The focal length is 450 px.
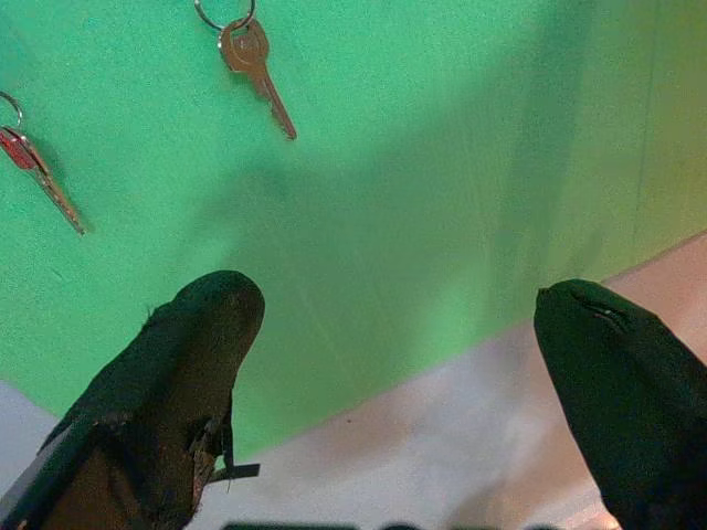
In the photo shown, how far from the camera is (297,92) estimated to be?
170 millimetres

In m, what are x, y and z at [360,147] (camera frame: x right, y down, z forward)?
(0.001, -0.050, 0.191)

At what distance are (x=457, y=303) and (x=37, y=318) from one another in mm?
209

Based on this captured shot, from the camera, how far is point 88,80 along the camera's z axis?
0.150m

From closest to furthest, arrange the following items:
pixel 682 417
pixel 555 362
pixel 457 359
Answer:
pixel 682 417
pixel 555 362
pixel 457 359

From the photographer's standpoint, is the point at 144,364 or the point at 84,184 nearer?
the point at 144,364

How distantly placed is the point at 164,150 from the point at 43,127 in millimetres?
38

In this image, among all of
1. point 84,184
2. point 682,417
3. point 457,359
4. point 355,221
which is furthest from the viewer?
point 457,359

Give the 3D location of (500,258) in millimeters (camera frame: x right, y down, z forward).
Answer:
(80, -3, 250)

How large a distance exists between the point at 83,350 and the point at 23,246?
0.191 ft

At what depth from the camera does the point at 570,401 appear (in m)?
0.087

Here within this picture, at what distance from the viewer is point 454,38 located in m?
0.178

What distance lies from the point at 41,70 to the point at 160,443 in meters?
0.142

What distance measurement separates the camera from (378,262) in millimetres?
228

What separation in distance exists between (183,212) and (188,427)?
13.2 centimetres

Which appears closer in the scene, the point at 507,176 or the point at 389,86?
the point at 389,86

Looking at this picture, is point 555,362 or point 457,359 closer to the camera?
point 555,362

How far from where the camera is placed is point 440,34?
176mm

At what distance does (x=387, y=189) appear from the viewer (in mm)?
206

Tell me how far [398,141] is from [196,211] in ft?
0.296

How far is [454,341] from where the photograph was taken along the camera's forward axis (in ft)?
0.935

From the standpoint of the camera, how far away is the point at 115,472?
0.058 m

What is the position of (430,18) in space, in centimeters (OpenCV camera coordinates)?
(2.8, -9.4, 17.2)
